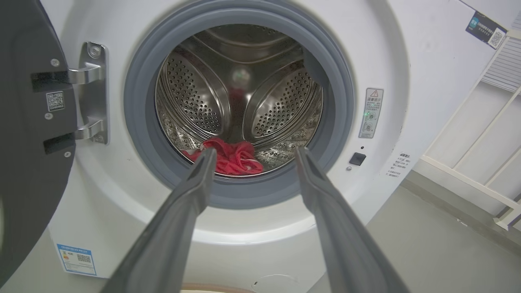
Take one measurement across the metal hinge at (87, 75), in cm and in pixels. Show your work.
Real span ≈ 12.3 cm
Edges: (86, 42), (89, 138)
Span in the image = √((89 - 86)² + (138 - 42)²) = 96 px
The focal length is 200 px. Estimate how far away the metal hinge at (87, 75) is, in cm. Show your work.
Depth = focal length × real span / span in the image = 200 × 12.3 / 96 = 25.6 cm
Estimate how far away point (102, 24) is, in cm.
23.1
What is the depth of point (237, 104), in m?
0.68
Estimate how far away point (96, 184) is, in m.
0.32
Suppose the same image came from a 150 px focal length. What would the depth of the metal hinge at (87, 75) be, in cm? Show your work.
Depth = focal length × real span / span in the image = 150 × 12.3 / 96 = 19.2 cm
